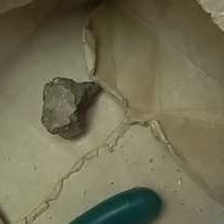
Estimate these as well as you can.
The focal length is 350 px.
Measured from the camera, the closer of the surface at 208,9 and the surface at 110,26 is the surface at 208,9.
Relative to the camera, the surface at 208,163 sits at a depth of 0.210 m.
The vector from the surface at 208,9 to the surface at 208,163 has a length of 0.106 m.
The distance from the surface at 110,26 to the surface at 186,80 is 0.061 m.
The z-distance from the camera to the surface at 186,80 is 0.231 m.
Looking through the camera, the surface at 66,11 is about 0.233 m away.
